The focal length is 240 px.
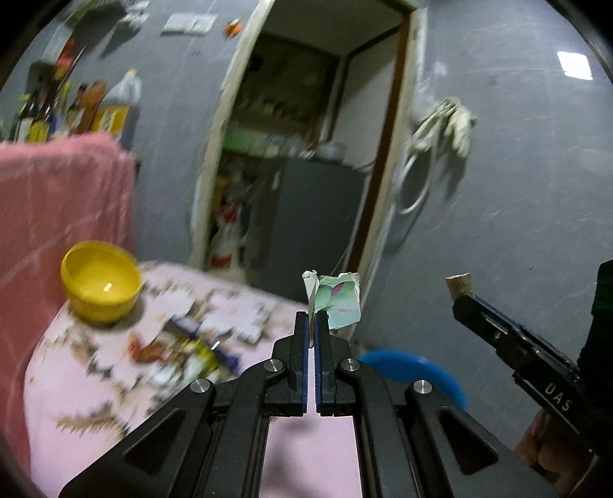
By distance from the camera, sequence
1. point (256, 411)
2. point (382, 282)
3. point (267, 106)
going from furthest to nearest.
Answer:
point (267, 106) > point (382, 282) > point (256, 411)

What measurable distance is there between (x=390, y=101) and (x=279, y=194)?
72.2 cm

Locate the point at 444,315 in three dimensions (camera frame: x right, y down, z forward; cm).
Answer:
(51.6, 21.5, 75.9)

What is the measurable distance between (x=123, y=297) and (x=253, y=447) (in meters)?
0.38

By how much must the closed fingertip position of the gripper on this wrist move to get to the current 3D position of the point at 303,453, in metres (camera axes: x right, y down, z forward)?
(-0.004, 0.172, 0.054)

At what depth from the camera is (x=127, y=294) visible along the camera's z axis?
0.30 m

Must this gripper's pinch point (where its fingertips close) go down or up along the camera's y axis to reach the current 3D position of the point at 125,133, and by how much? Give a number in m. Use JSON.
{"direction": "up", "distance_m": 0.353}

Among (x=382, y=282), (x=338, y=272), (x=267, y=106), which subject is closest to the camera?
(x=382, y=282)

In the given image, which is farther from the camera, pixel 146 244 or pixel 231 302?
pixel 146 244

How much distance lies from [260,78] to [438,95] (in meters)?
1.53

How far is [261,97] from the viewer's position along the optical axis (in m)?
1.66

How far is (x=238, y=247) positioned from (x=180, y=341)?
59.87 inches

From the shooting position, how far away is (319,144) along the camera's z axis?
1.33 meters

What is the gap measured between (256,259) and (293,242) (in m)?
0.31

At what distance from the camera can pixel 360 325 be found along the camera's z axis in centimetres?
114.6

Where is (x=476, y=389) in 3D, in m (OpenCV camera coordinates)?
(0.582, 0.452, 0.559)

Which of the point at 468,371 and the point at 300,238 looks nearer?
the point at 468,371

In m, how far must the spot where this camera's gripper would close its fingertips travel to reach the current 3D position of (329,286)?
0.03

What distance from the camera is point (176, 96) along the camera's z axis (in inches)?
20.27

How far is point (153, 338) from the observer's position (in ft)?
0.88

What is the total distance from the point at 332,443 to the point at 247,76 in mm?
2276

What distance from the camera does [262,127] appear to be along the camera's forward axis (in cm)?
179.2

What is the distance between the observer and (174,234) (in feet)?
2.23

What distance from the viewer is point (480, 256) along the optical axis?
2.116 feet

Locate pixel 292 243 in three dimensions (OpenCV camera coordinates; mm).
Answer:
(-83, -77, 1259)

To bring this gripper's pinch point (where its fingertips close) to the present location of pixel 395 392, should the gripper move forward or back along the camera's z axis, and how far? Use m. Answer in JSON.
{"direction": "back", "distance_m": 0.063}

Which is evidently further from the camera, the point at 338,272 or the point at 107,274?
the point at 338,272
